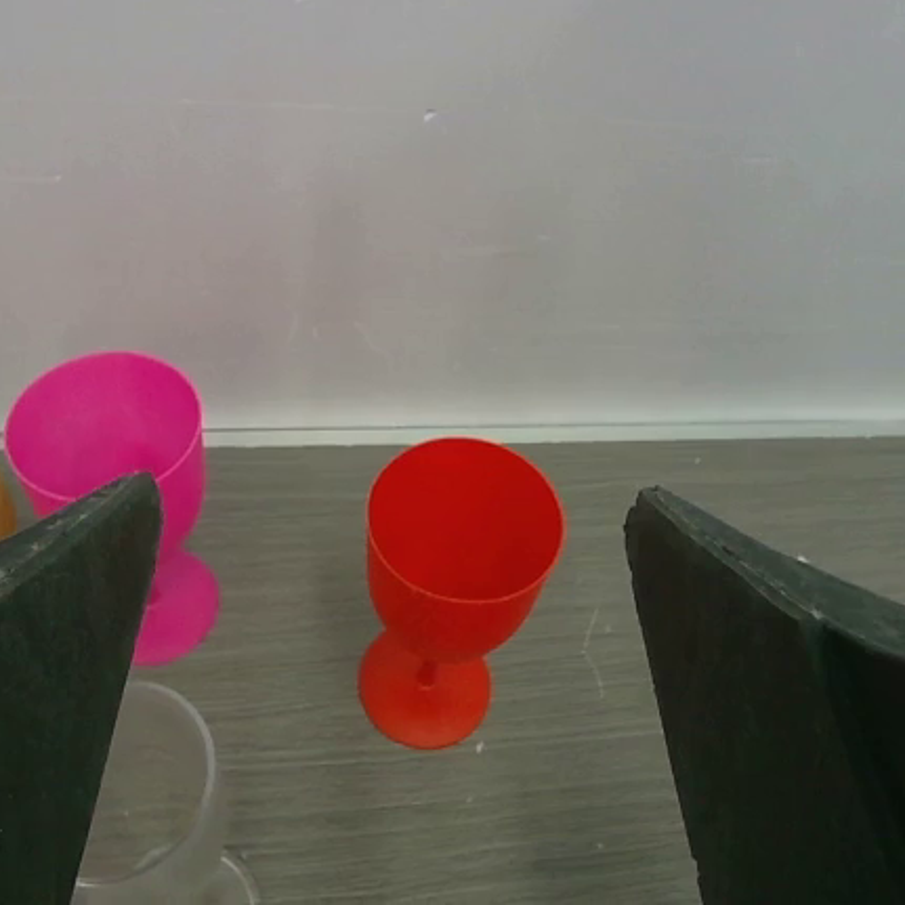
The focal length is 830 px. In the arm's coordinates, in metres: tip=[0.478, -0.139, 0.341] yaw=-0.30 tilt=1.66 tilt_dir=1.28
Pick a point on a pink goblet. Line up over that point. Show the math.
Pink goblet: at (106, 416)
Spot straight below the gripper: below the picture
Gap right in the picture ≈ -0.123 m
Gap up in the picture ≈ 0.183 m
Picture right, in the arm's axes = (cos(yaw), sin(yaw)) = (cos(-0.30), sin(-0.30)) = (0.955, -0.296)
Picture up, in the arm's axes = (-sin(yaw), cos(yaw)) = (0.296, 0.955)
Move = gap right × picture right + gap up × picture up = -0.123 × (0.955, -0.296) + 0.183 × (0.296, 0.955) = (-0.063, 0.211) m
Goal = tip + move = (0.478, -0.139) + (-0.063, 0.211) = (0.415, 0.072) m
Length of the move = √((-0.063)² + 0.211²) = 0.220 m
Lined up before moving (within 0.02 m)? 0.220 ≥ 0.02, so no
